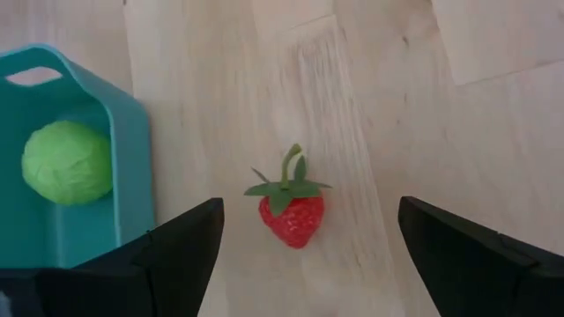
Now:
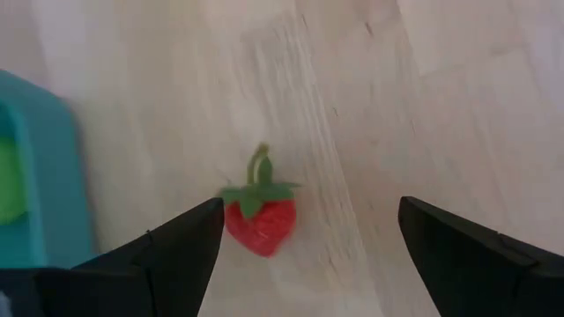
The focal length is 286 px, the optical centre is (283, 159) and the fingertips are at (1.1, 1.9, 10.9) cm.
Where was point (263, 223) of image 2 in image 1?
[293, 217]
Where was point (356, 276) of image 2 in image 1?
[380, 275]
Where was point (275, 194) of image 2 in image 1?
[304, 191]
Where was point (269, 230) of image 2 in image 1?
[299, 224]
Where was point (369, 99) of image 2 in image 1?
[403, 109]
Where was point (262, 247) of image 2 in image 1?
[292, 240]
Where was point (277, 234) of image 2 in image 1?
[306, 229]
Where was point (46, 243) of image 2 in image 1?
[121, 227]
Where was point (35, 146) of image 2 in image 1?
[121, 140]
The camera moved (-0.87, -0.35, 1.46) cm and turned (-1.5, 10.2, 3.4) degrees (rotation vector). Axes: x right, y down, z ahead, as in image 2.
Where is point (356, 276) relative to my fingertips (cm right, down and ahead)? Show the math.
Match in image 1: (380, 275)
Lens distortion: small
Corrected for the turn = (380, 275) rotated by (1.5, -10.2, -3.4) degrees = (331, 257)
Shift in x = 331 − 356 = -25 px
Pixels from centre = 331 − 283 = 48 px
Depth = (focal length × move right − pixels from centre × move ahead) / shift = (286 × (-0.87) − 48 × 1.46) / (-25) = (-248.82 − 70.08) / (-25) = -318.9 / (-25) = 12.8 cm
Right of the camera = (x − centre x) × depth / focal length = (356 − 283) × 12.8 / 286 = 3.3 cm
Down from the camera = (y − centre y) × depth / focal length = (276 − 159) × 12.8 / 286 = 5.2 cm
Offset = (right, down, depth) − fingertips = (3.3, 5.2, 12.8) − (1.1, 1.9, 10.9) = (2.2, 3.3, 1.9) cm
Between the fingers? no
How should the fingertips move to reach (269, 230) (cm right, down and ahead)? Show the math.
Match in image 1: (299, 224)
Lens distortion: small, but there's too little parallax to triangulate reliably
Depth by eye ≈ 12.3 cm
Right of the camera = (x − centre x) × depth / focal length = (269 − 283) × 12.3 / 286 = -0.6 cm
Down from the camera = (y − centre y) × depth / focal length = (230 − 159) × 12.3 / 286 = 3.1 cm
Offset = (right, down, depth) − fingertips = (-0.6, 3.1, 12.3) − (1.1, 1.9, 10.9) = (-1.7, 1.2, 1.4) cm
Between the fingers? maybe
